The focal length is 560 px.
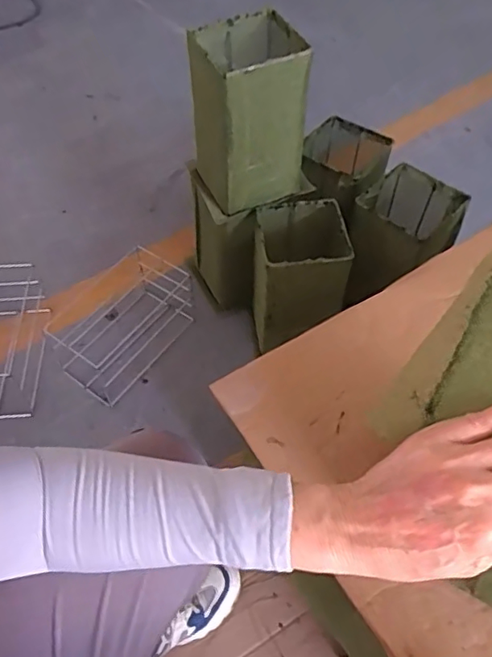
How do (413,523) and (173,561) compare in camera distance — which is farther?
(173,561)

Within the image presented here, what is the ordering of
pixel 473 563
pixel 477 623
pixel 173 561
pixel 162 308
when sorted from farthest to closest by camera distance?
pixel 162 308 > pixel 477 623 > pixel 173 561 > pixel 473 563

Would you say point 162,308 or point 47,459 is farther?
point 162,308

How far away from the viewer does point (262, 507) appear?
1.130 ft

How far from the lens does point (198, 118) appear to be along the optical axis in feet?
3.03

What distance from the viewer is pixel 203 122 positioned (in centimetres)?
91.8

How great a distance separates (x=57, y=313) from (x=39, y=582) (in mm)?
757

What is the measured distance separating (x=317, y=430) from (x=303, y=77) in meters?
0.51

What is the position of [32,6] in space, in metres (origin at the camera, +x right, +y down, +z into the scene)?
(-0.759, -1.140, 1.945)

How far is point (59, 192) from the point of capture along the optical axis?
1440 millimetres

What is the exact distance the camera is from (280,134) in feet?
2.94

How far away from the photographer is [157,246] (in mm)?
1223

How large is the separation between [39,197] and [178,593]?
1228 mm

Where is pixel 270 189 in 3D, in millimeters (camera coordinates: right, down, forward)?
(41, -238, 969)

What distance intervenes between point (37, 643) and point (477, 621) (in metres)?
0.38

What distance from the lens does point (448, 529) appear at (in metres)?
0.31

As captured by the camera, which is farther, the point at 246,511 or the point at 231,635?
the point at 231,635

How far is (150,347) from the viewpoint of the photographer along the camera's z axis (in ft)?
3.43

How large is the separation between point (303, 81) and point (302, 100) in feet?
0.12

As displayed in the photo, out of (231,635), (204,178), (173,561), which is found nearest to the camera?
(173,561)

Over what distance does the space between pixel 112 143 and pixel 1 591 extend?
128.3cm

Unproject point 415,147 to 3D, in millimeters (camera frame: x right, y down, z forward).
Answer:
(442, -476, 1505)

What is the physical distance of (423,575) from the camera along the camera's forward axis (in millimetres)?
320
